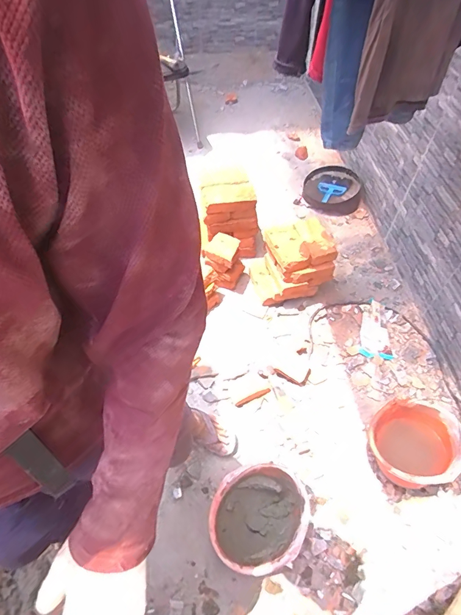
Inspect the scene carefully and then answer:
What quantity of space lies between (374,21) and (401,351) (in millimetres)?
1021

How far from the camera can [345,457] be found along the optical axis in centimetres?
112.8

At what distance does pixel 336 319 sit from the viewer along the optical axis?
1434mm

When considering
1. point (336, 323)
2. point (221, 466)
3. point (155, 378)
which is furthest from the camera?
point (336, 323)

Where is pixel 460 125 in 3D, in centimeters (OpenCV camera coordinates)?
(69.9, -55.4, 113.6)

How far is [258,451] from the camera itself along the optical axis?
1.168 meters

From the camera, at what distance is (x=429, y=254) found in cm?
135.3

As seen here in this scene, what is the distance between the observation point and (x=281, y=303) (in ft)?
4.742

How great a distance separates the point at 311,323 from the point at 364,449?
0.487 metres

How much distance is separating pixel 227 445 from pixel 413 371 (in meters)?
0.696

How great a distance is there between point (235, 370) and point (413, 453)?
592 mm

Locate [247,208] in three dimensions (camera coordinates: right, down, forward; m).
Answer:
(0.068, -0.384, 1.453)

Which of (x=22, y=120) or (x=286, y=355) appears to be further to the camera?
(x=286, y=355)

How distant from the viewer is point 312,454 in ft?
3.732

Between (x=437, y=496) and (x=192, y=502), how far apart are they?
27.07 inches

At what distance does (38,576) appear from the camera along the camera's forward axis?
0.992 m

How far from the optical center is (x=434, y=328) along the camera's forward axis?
4.429ft

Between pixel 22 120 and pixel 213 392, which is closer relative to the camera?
pixel 22 120

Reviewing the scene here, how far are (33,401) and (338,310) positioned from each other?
1319mm

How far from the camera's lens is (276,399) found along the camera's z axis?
1.239m

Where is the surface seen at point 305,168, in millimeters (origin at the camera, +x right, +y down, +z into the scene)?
(408, -758, 2037)

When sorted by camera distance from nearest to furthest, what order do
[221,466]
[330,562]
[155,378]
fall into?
[155,378] < [330,562] < [221,466]

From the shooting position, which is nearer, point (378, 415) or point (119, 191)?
point (119, 191)
